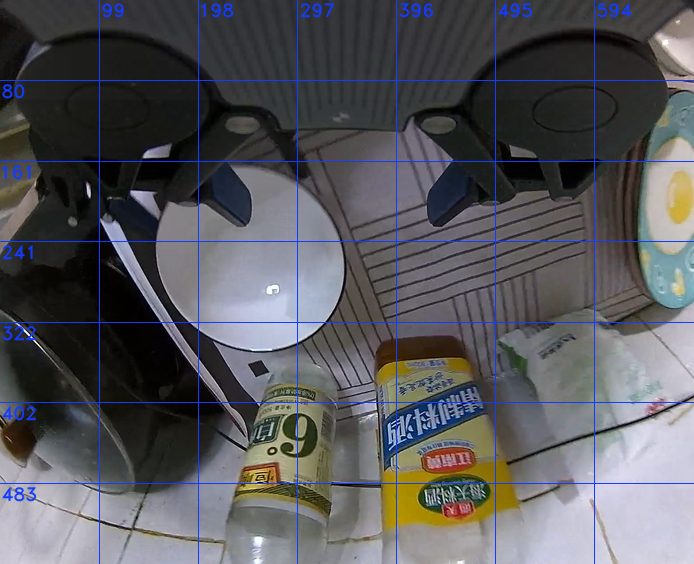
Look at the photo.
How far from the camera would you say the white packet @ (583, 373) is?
18.6 centimetres

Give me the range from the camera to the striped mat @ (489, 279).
24.3 centimetres

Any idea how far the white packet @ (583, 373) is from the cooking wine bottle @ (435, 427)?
11.8 centimetres

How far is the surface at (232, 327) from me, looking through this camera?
21.2 centimetres

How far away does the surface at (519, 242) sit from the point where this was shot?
23.1 centimetres

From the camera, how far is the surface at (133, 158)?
6.4 centimetres

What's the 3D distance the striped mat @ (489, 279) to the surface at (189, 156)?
23.0 centimetres

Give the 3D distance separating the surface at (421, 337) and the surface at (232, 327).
14.8 centimetres

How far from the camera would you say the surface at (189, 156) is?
6.9 centimetres

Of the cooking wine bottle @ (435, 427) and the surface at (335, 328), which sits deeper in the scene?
the surface at (335, 328)

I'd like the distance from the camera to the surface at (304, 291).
20.7 centimetres

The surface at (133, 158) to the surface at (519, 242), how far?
24.8 centimetres

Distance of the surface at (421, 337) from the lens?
26.4 centimetres

